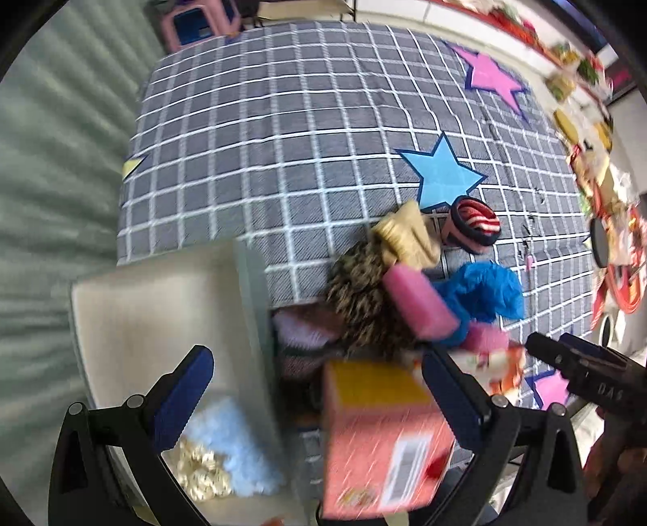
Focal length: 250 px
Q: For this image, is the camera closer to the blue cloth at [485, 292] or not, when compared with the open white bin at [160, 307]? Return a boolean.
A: True
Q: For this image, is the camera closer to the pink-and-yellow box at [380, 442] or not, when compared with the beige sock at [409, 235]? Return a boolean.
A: True
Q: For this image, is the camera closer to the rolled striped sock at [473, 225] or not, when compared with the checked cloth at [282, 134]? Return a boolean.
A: True
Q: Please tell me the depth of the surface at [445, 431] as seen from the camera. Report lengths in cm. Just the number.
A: 10.4
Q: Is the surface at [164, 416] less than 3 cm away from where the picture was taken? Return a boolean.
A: False
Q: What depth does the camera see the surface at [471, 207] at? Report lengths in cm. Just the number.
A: 22.3
